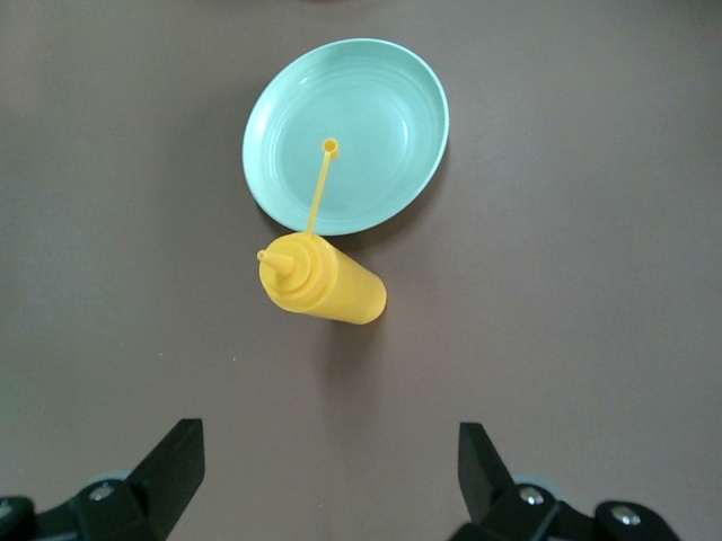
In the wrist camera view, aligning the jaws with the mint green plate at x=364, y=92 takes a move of 0.015 m right and 0.203 m up.
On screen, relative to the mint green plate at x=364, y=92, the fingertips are lower.
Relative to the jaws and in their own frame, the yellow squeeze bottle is 0.018 m left, 0.047 m up and 0.084 m forward.
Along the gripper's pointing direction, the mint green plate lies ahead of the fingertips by 0.284 m.
